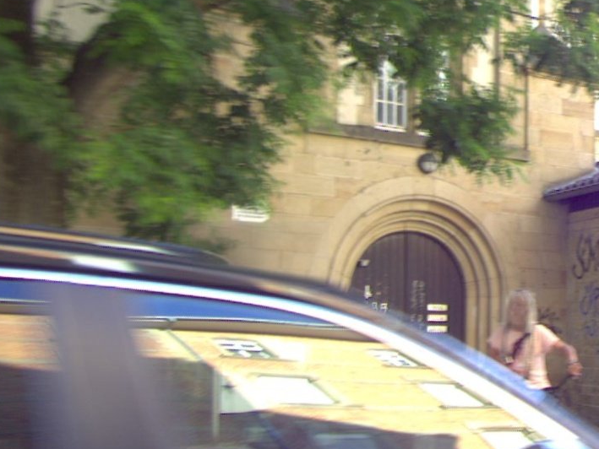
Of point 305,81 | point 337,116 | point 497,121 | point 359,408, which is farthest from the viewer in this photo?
point 337,116

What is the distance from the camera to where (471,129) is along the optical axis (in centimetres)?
659

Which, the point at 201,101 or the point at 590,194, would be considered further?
the point at 590,194

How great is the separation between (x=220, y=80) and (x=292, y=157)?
560 cm

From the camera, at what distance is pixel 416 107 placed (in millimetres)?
6672

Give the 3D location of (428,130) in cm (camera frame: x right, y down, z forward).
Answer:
(111, -78, 719)

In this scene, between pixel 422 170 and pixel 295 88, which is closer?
pixel 295 88

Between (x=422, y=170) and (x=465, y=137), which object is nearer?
(x=465, y=137)

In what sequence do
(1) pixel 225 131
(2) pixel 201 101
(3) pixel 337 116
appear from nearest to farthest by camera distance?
(2) pixel 201 101 → (1) pixel 225 131 → (3) pixel 337 116

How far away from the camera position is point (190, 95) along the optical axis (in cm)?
544

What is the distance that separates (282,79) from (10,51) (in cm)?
138

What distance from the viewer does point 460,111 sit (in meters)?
6.45

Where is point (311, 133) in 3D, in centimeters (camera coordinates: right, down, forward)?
(20, -109, 1097)

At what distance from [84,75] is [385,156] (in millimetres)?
5560

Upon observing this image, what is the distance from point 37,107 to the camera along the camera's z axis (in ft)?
16.1

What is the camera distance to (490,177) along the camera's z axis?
38.7 ft

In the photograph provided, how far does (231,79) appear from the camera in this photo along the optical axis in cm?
541

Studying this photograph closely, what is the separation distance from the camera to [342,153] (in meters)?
11.2

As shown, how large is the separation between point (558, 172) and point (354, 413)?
30.7 ft

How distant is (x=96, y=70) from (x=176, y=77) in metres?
1.33

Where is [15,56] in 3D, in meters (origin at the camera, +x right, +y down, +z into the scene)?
(-1.35, -0.77, 4.70)

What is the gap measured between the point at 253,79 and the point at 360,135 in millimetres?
6209

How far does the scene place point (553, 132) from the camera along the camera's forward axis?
40.1 ft
